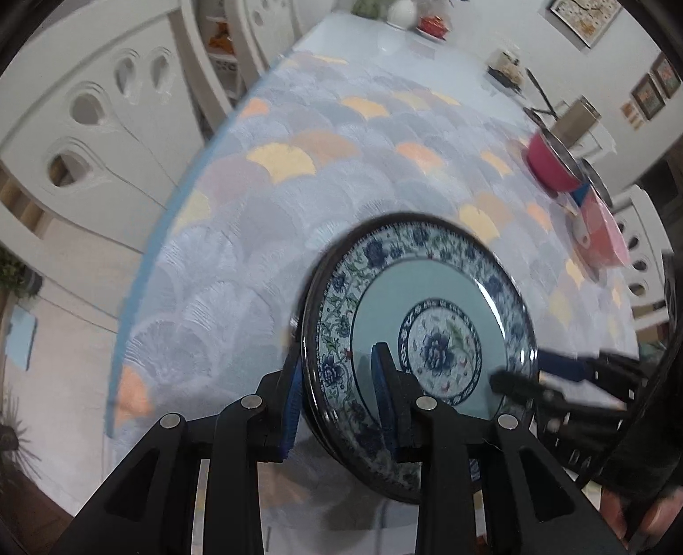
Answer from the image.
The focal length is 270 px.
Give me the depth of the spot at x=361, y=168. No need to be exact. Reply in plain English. Estimated at 9 inches.
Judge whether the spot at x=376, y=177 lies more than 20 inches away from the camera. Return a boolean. false
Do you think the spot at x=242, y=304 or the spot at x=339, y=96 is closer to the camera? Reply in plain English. I'd say the spot at x=242, y=304.
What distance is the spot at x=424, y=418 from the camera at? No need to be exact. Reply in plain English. Around 3 inches.
